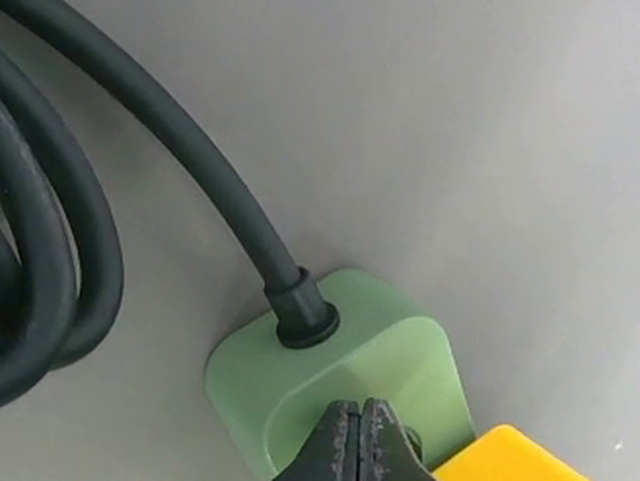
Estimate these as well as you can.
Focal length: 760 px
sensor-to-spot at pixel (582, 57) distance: 18.8 cm
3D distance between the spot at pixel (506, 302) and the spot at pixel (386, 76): 7.3 cm
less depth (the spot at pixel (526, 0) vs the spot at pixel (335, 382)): the spot at pixel (335, 382)
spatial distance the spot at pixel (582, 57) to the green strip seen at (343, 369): 10.1 cm
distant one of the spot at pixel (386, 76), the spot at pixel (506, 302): the spot at pixel (506, 302)
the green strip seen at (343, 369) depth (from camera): 14.4 cm
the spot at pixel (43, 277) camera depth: 11.1 cm
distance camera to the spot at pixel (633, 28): 19.3 cm
